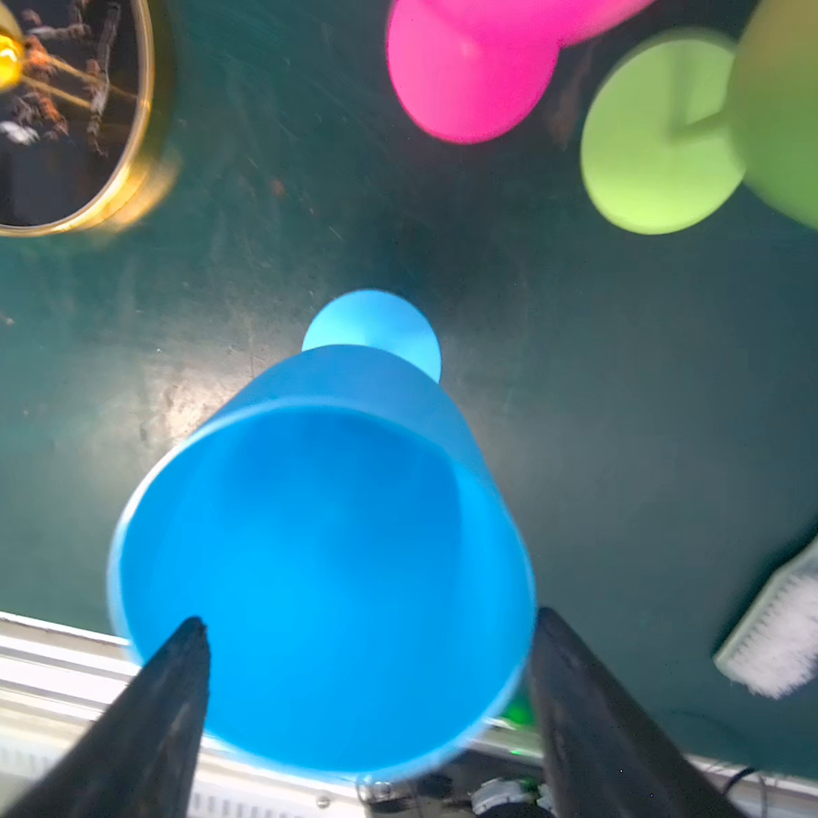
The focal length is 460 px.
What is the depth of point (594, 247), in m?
0.22
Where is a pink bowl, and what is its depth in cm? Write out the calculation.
Location: (472, 83)
Edge pixels: (387, 55), (537, 102)
Size in the image = √((537 - 387)² + (102 - 55)²) = 157 px
Physical size ≈ 7.1 cm
Distance from the camera = focal length · physical size / size in the image = 460 · 7.1 / 157 = 20.8 cm
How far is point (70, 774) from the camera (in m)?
0.06
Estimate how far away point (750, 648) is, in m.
0.26
